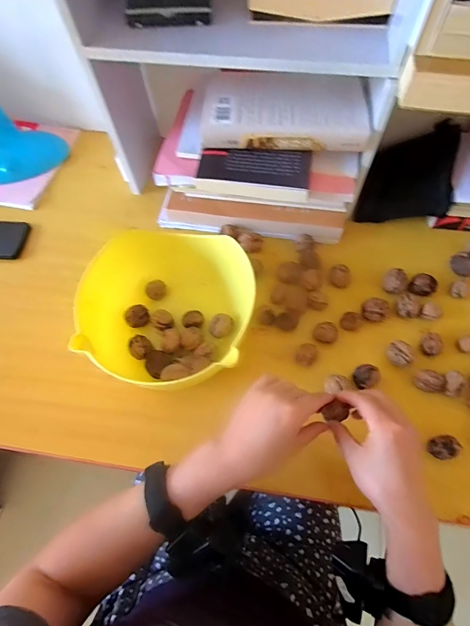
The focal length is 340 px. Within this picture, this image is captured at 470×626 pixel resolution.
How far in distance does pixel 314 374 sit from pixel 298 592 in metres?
0.284

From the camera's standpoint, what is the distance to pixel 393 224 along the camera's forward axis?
0.567 meters

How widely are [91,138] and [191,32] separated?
30.6 centimetres

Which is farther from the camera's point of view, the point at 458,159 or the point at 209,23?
the point at 458,159

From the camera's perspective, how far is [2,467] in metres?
0.977

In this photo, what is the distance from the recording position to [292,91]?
0.497 m

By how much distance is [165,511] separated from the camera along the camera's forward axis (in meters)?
0.305

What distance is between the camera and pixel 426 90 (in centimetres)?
36.2

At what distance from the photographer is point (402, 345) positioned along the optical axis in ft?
1.456

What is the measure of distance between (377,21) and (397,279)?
315mm

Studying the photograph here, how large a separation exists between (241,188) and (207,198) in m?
0.107

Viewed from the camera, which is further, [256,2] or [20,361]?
[20,361]

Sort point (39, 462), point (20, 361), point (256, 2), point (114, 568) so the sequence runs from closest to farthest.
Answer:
point (114, 568) < point (256, 2) < point (20, 361) < point (39, 462)

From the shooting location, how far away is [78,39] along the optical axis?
42.5 centimetres

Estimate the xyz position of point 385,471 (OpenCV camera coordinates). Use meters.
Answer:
(0.134, 0.141, 0.287)

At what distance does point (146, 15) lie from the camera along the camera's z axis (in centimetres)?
44.2

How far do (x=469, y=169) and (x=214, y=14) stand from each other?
405mm

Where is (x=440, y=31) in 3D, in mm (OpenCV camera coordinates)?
(199, -270, 338)

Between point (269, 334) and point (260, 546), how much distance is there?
1.011 feet

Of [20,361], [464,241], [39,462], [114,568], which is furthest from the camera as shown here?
[39,462]

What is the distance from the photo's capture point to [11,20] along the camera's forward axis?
1.914 feet

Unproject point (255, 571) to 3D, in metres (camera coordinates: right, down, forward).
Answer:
(0.028, 0.344, 0.425)

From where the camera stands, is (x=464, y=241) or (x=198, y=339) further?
(x=464, y=241)
